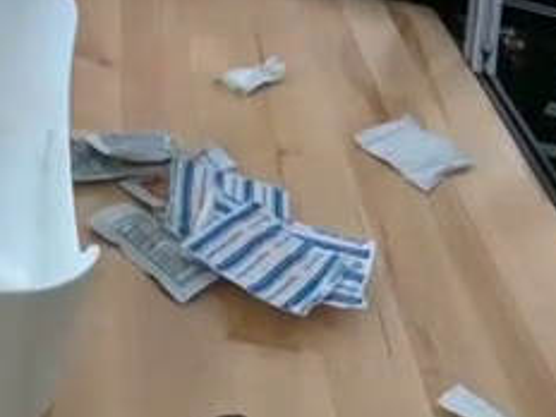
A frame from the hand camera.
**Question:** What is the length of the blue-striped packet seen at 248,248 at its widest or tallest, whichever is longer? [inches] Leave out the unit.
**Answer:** 2.5

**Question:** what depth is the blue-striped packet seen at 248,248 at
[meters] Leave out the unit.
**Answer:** 0.360

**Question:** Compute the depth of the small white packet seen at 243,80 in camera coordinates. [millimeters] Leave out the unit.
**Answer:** 488

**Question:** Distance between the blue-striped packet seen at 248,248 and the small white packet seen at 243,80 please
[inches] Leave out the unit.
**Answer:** 6.8

